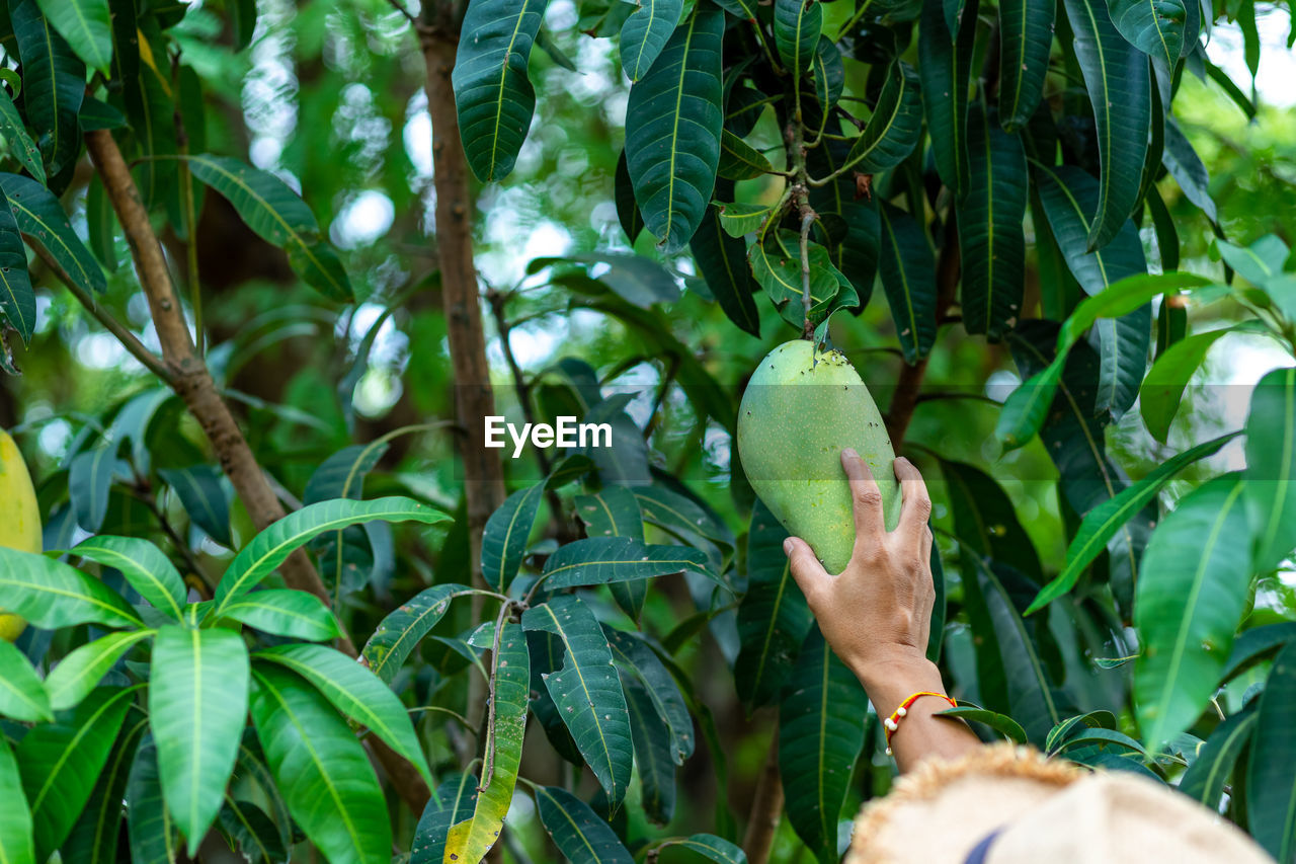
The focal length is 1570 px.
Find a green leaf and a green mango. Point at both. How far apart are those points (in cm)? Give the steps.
Green leaf: at (1189, 608), depth ≈ 85.1 cm
Green mango: at (813, 445), depth ≈ 109.2 cm
Difference in the image plane ≈ 19.8 cm
Depth difference = 109.2 - 85.1 = 24.1 cm
Distance = √(difference in the image plane² + depth difference²) = √(19.8² + 24.1²) = 31.2 cm
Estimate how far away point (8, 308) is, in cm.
116.9
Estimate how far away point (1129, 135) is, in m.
1.23
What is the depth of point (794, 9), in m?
1.17
